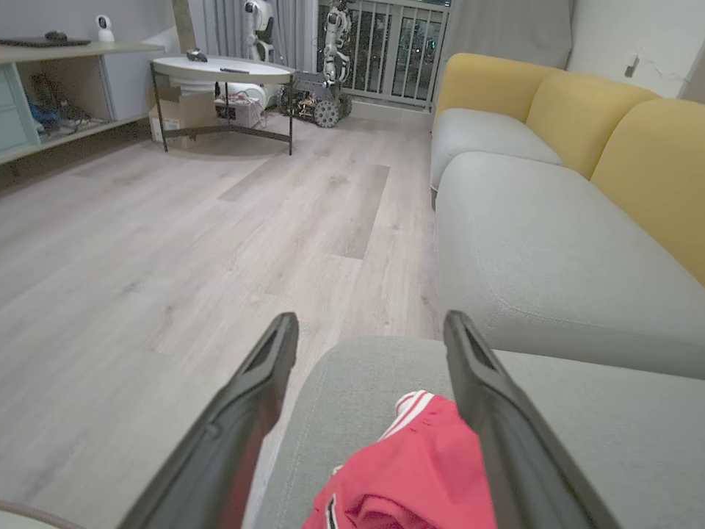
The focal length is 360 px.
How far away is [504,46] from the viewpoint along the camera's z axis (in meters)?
2.88

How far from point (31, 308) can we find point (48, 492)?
582 millimetres

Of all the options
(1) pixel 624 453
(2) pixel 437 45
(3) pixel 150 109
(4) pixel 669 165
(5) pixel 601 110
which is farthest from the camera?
(2) pixel 437 45

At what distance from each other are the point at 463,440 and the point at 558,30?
335.8 cm

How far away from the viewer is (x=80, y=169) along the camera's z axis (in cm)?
185.4

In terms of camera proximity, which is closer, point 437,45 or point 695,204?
point 695,204

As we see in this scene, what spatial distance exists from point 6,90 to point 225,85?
4.240ft

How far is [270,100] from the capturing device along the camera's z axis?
10.727ft

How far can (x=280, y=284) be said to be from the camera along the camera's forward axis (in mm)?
1216

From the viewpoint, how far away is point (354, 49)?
3.29 meters

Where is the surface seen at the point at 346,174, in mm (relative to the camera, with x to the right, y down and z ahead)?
(-31, -522, 2160)

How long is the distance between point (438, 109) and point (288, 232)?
177.8 centimetres

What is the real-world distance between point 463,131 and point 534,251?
1214 millimetres

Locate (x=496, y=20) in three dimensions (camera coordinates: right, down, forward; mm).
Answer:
(1139, -1932, 2843)

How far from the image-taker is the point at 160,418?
793 mm

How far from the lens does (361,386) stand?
47.6 centimetres

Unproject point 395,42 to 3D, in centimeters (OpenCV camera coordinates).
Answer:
(40.5, -205.7, 340.1)

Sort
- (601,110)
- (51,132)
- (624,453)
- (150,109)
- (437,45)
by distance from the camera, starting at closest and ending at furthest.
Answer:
(624,453) < (601,110) < (51,132) < (150,109) < (437,45)

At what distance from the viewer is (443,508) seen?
266 millimetres

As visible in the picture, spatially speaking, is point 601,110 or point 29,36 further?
point 29,36

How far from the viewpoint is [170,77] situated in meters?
2.13

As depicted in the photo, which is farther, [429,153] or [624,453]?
[429,153]

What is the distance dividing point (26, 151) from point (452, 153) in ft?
5.94
